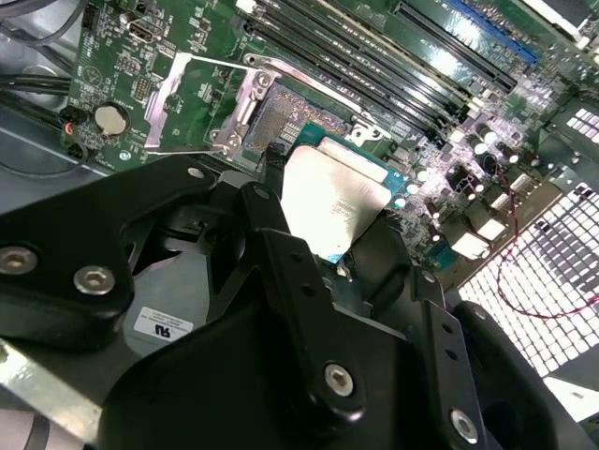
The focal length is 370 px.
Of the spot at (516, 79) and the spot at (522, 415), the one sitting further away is the spot at (516, 79).
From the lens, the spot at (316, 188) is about 143 mm away.
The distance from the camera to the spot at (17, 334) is 56 mm.
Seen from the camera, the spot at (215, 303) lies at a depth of 101 mm.
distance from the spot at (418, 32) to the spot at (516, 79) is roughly 72 mm
